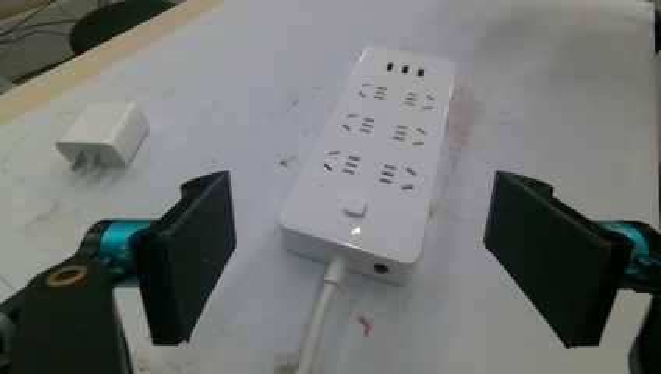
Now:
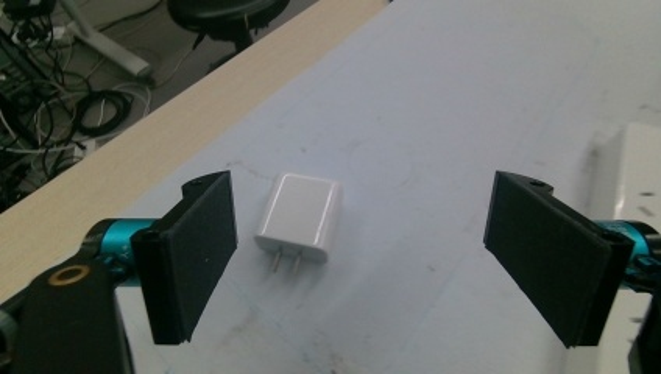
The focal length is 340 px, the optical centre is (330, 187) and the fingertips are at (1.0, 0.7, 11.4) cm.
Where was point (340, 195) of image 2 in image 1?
[141, 117]
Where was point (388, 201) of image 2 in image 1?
[190, 123]
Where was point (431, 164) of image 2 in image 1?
[230, 97]
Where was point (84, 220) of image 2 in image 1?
out of view
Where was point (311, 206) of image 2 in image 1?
[107, 120]
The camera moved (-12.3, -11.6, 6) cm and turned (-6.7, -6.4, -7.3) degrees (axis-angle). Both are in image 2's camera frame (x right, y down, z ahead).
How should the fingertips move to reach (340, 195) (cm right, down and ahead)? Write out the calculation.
In image 1: (141, 117)
Lens distortion: small
With the camera's turn undone = (141, 117) rotated by (6.7, 6.4, 7.3) degrees = (195, 58)
Shift in x = 195 - 340 = -145 px
Pixels from centre = 195 - 330 = -135 px
Depth = (focal length · move right - pixels from centre · move ahead) / shift = (340 · (-12.3) - (-135) · 6) / (-145) = (-4182 - (-810)) / (-145) = -3372 / (-145) = 23.3 cm
Right of the camera = (x - centre x) · depth / focal length = (340 - 330) · 23.3 / 340 = 0.7 cm
Down from the camera = (y - centre y) · depth / focal length = (195 - 187) · 23.3 / 340 = 0.5 cm
Offset = (right, down, depth) - fingertips = (0.7, 0.5, 23.3) - (1.0, 0.7, 11.4) = (-0.3, -0.2, 11.9) cm
Between the fingers? no
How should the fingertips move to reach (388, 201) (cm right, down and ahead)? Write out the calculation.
In image 1: (190, 123)
Lens distortion: small
With the camera's turn undone = (190, 123) rotated by (6.7, 6.4, 7.3) degrees = (240, 69)
Shift in x = 240 - 388 = -148 px
Pixels from centre = 240 - 330 = -90 px
Depth = (focal length · move right - pixels from centre · move ahead) / shift = (340 · (-12.3) - (-90) · 6) / (-148) = (-4182 - (-540)) / (-148) = -3642 / (-148) = 24.6 cm
Right of the camera = (x - centre x) · depth / focal length = (388 - 330) · 24.6 / 340 = 4.2 cm
Down from the camera = (y - centre y) · depth / focal length = (201 - 187) · 24.6 / 340 = 1.0 cm
Offset = (right, down, depth) - fingertips = (4.2, 1.0, 24.6) - (1.0, 0.7, 11.4) = (3.2, 0.3, 13.2) cm
Between the fingers? no
